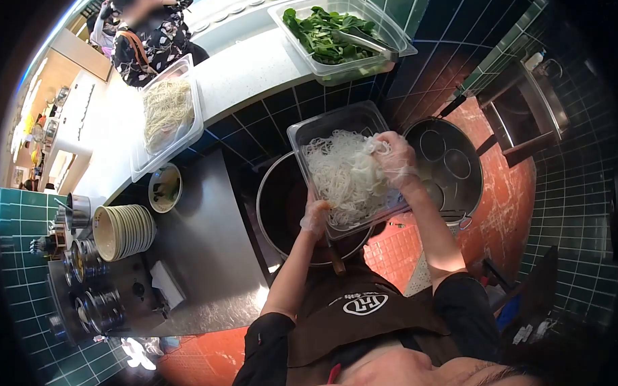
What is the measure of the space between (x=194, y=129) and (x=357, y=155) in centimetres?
36.8

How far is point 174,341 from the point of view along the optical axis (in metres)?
0.98

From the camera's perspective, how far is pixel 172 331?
0.57m

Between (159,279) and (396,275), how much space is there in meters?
1.36

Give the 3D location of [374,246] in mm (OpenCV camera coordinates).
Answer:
(433, 349, 1284)

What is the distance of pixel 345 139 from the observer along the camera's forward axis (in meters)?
0.59

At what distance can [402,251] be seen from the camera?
1.26 meters

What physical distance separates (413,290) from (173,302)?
4.699ft

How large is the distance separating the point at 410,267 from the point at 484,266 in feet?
2.36

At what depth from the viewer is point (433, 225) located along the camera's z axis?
1.104ft

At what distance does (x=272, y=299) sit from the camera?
0.41m

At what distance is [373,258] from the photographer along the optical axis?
127.9 centimetres

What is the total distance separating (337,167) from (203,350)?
6.032 feet

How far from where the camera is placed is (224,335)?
48.69 inches

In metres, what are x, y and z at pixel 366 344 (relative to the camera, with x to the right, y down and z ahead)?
(0.075, 0.197, 0.209)

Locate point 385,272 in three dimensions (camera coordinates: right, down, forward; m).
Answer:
(0.517, 0.527, 1.254)

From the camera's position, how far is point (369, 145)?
1.294 feet
